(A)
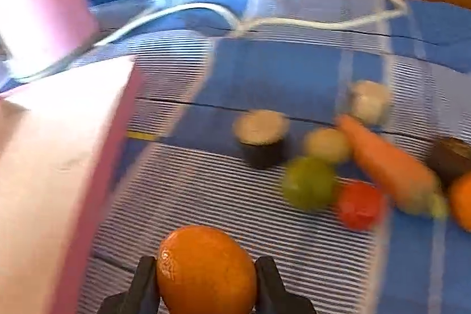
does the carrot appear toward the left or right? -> right
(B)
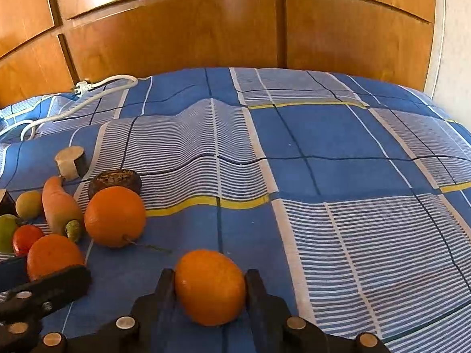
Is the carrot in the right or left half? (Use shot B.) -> left
